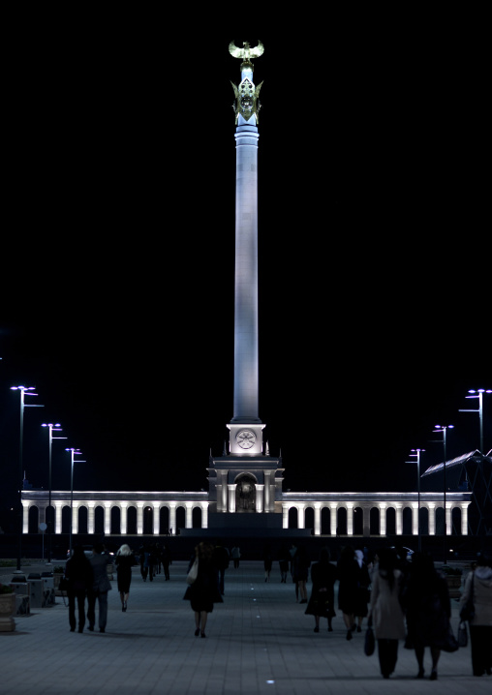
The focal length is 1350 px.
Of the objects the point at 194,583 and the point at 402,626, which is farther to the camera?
the point at 194,583

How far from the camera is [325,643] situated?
3150cm

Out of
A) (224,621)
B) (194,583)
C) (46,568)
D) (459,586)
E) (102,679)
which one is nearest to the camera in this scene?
(102,679)

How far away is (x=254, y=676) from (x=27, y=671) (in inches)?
166

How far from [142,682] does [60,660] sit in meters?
4.15

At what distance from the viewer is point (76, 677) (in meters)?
24.2

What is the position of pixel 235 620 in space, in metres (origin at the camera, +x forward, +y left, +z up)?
(38.19, 0.29, -7.75)

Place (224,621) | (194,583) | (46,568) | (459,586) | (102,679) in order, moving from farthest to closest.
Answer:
1. (46,568)
2. (459,586)
3. (224,621)
4. (194,583)
5. (102,679)

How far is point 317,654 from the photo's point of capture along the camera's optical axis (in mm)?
28688

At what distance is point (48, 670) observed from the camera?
82.8 ft

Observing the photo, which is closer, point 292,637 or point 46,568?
point 292,637

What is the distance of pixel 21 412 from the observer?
71.1 m

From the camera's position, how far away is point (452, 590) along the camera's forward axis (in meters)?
50.8

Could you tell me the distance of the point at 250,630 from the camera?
34.8 metres

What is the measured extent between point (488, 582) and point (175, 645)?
8.85 meters

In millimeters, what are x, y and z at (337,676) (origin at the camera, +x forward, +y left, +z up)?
(24594, -1669, -5998)

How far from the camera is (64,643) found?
31.0m

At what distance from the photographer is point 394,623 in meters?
23.9

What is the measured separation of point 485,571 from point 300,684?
422 cm

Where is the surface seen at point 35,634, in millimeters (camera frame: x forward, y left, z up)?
(33438, 5224, -7122)

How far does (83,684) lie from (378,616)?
5306 millimetres

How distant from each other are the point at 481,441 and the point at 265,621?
35.4 m
